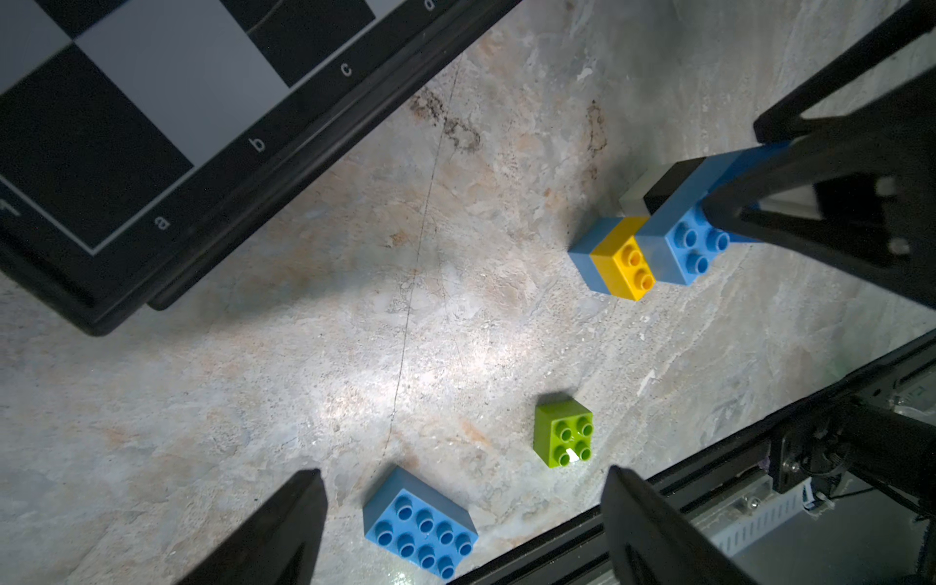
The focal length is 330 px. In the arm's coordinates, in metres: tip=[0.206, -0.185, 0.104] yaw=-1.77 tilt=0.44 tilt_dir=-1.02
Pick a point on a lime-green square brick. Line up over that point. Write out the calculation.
Lime-green square brick: pixel (564, 438)
Where the gripper would land: (406, 364)
Gap right in the picture ≈ 0.093 m
Gap up in the picture ≈ -0.050 m
Picture right, in the arm's axes = (cos(yaw), sin(yaw)) = (cos(-1.77), sin(-1.77)) = (-0.198, -0.980)
Picture up, in the arm's axes = (-sin(yaw), cos(yaw)) = (0.980, -0.198)
Move = gap right · picture right + gap up · picture up = 0.093 · (-0.198, -0.980) + (-0.050) · (0.980, -0.198) = (-0.067, -0.081) m
Target = tip + move = (0.206, -0.185) + (-0.067, -0.081) = (0.139, -0.266) m
Distance to move = √((-0.067)² + (-0.081)²) = 0.105 m
Lined up before the move (within 0.02 m)? 0.105 ≥ 0.02, so no
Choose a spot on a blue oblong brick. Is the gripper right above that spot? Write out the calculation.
Blue oblong brick: pixel (421, 526)
Where the gripper would land: (406, 364)
Gap right in the picture ≈ 0.003 m
Gap up in the picture ≈ -0.083 m
Picture right, in the arm's axes = (cos(yaw), sin(yaw)) = (cos(-1.77), sin(-1.77)) = (-0.198, -0.980)
Picture up, in the arm's axes = (-sin(yaw), cos(yaw)) = (0.980, -0.198)
Move = gap right · picture right + gap up · picture up = 0.003 · (-0.198, -0.980) + (-0.083) · (0.980, -0.198) = (-0.082, 0.013) m
Target = tip + move = (0.206, -0.185) + (-0.082, 0.013) = (0.124, -0.172) m
Distance to move = √((-0.082)² + 0.013²) = 0.083 m
Lined up (within 0.02 m)? 0.083 ≥ 0.02, so no
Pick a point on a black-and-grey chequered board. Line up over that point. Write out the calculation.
Black-and-grey chequered board: pixel (126, 101)
Where the gripper would land: (406, 364)
Gap right in the picture ≈ -0.088 m
Gap up in the picture ≈ 0.105 m
Picture right, in the arm's axes = (cos(yaw), sin(yaw)) = (cos(-1.77), sin(-1.77)) = (-0.198, -0.980)
Picture up, in the arm's axes = (-sin(yaw), cos(yaw)) = (0.980, -0.198)
Move = gap right · picture right + gap up · picture up = -0.088 · (-0.198, -0.980) + 0.105 · (0.980, -0.198) = (0.120, 0.065) m
Target = tip + move = (0.206, -0.185) + (0.120, 0.065) = (0.326, -0.120) m
Distance to move = √(0.120² + 0.065²) = 0.136 m
Lined up before the move (within 0.02 m)? 0.136 ≥ 0.02, so no
